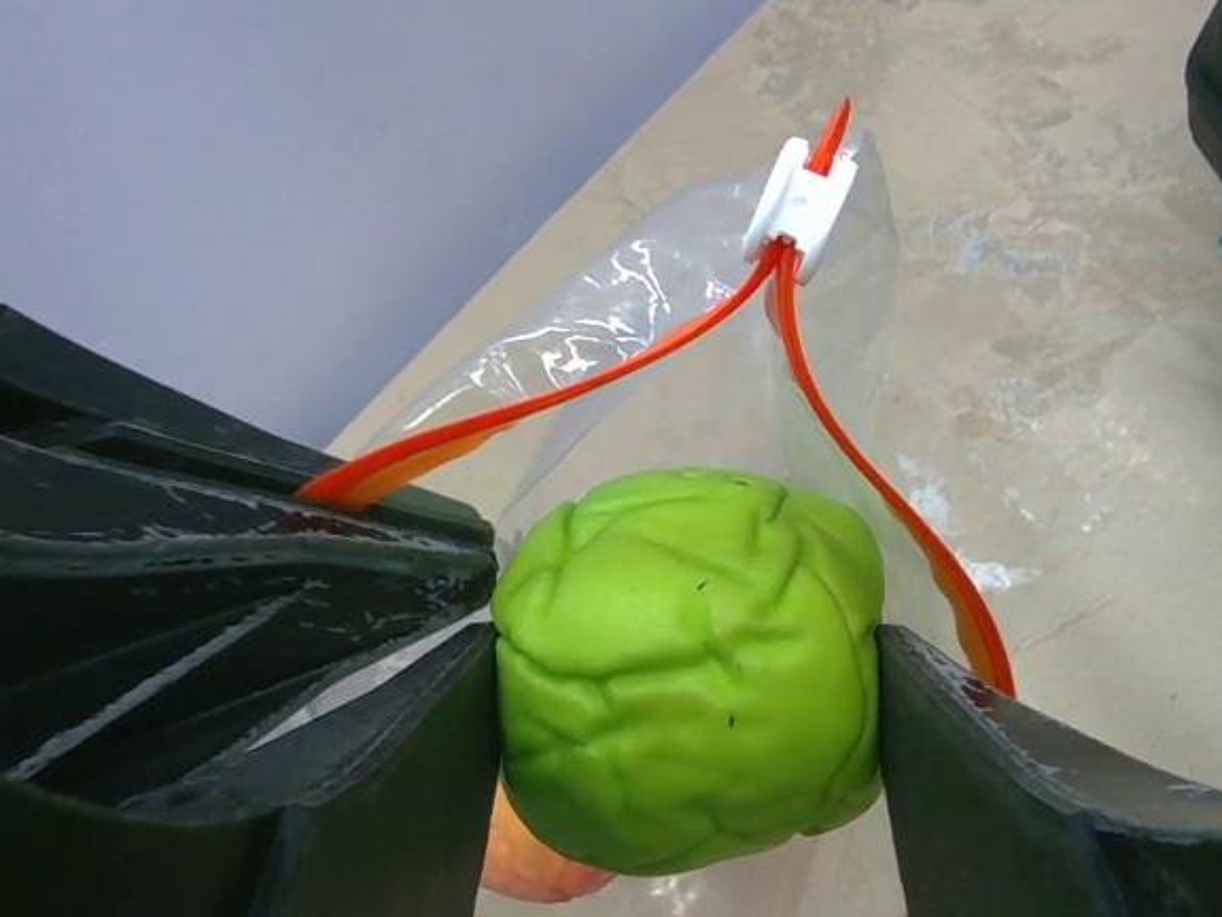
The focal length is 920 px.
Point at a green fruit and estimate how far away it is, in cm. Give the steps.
Pixel: (686, 608)
Edges: (679, 472), (707, 862)
Size in pixels = √((707 - 679)² + (862 - 472)²) = 391 px
Real size ≈ 5.3 cm
Depth = focal length × real size / size in pixels = 920 × 5.3 / 391 = 12.5 cm
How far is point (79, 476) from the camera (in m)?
0.099
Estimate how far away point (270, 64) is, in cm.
42.9
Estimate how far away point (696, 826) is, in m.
0.117
